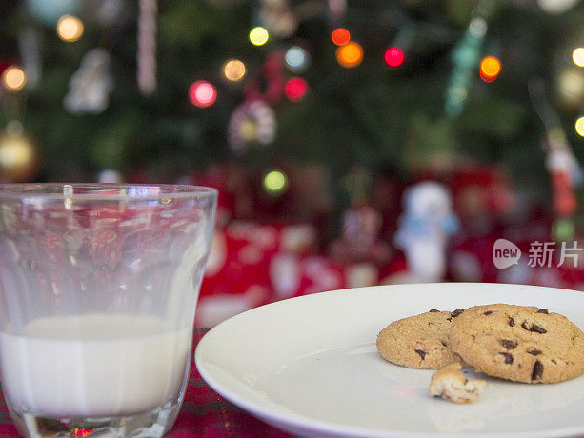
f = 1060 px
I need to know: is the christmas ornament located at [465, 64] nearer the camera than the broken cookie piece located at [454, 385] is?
No.

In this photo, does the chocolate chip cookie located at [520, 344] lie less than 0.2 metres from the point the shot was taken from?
No.

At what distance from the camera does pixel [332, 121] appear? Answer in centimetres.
91.1 centimetres.

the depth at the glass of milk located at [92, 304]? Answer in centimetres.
42.4 centimetres.

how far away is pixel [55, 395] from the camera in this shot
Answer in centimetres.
42.5 centimetres.

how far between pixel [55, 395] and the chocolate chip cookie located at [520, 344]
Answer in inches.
7.8 inches.

